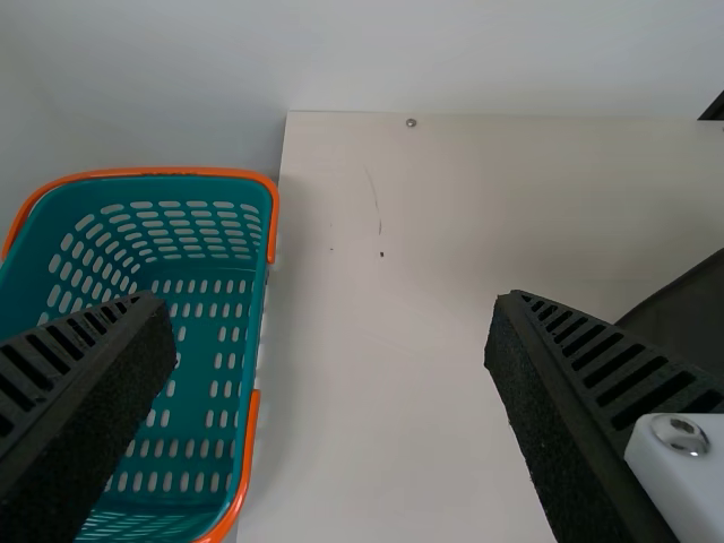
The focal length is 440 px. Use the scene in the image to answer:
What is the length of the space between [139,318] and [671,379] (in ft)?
0.35

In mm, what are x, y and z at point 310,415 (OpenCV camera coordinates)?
(-49, 145, 422)

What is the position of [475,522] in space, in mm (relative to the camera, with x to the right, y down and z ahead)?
(99, 225, 382)

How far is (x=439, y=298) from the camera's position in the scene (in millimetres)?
481

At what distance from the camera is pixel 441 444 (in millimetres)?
411

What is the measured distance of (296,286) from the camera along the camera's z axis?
485 mm

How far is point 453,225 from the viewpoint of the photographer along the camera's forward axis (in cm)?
52.4

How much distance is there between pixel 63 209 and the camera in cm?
48.9

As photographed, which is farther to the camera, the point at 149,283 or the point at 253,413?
the point at 149,283

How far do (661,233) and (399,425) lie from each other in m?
0.39

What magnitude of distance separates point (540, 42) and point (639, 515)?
0.57m

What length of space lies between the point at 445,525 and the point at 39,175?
637mm

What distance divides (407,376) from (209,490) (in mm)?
258

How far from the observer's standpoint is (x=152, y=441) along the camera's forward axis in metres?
0.52

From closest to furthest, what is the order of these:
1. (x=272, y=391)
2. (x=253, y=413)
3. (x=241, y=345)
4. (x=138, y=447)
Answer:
(x=253, y=413), (x=272, y=391), (x=138, y=447), (x=241, y=345)

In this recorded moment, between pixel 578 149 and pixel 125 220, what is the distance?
591 mm

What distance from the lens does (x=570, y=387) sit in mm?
82

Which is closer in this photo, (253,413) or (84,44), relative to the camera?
(253,413)

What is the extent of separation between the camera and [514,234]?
20.42 inches

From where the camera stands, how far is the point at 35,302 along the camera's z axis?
45.3 cm

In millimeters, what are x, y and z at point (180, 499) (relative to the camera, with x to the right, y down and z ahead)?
(-198, 256, 476)

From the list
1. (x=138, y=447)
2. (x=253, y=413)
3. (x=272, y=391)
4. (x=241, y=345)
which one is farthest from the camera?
(x=241, y=345)

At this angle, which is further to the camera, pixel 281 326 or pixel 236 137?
pixel 236 137
